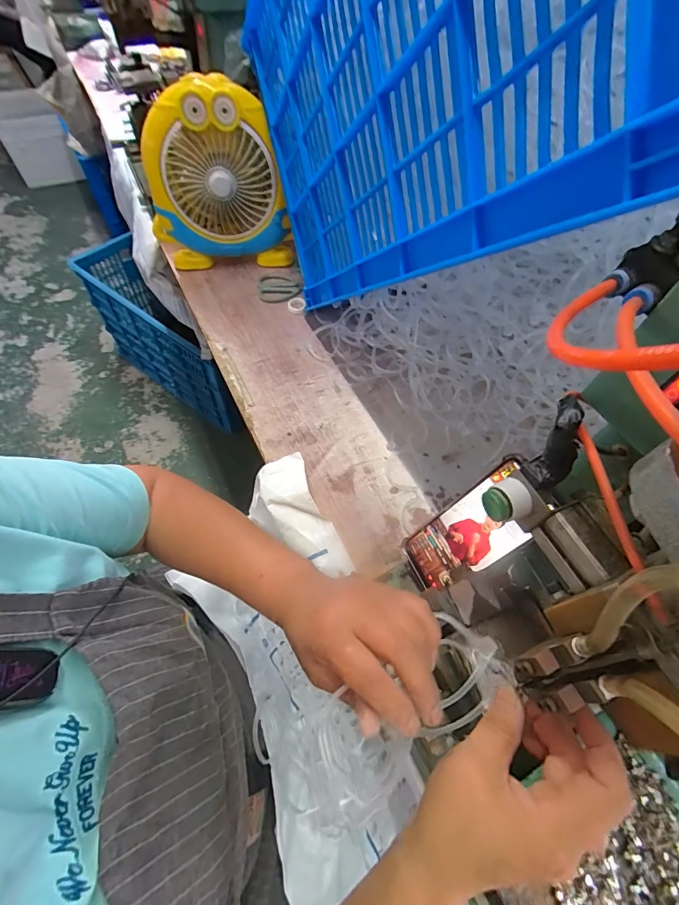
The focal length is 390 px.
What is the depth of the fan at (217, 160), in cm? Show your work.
Edges: (195, 72), (227, 257)
Physical size ~ 33.2 cm
Size in the image = sqrt((227 - 195)**2 + (257 - 72)**2) = 188 px
Depth = focal length * physical size / size in the image = 390 * 33.2 / 188 = 68.9 cm
